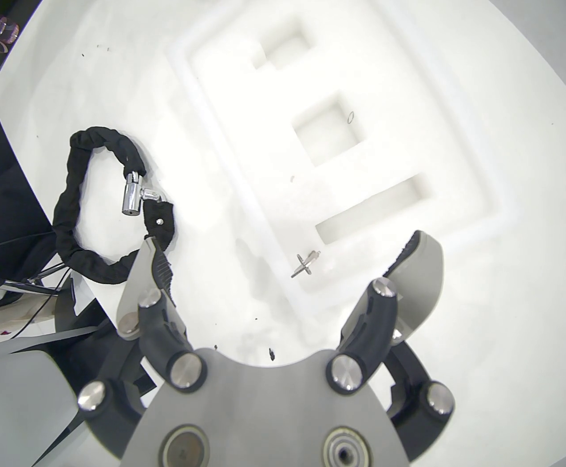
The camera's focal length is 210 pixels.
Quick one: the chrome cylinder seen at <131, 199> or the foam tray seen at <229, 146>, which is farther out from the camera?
The chrome cylinder is further away.
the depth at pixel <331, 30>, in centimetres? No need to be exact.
About 18 centimetres.
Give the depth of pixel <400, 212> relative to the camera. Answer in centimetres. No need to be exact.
That's 19 centimetres.
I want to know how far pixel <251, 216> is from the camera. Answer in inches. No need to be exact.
10 inches, roughly.
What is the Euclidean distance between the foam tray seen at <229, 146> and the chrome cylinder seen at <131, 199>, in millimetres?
My estimate is 133 millimetres.
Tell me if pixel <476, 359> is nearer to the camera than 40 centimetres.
yep
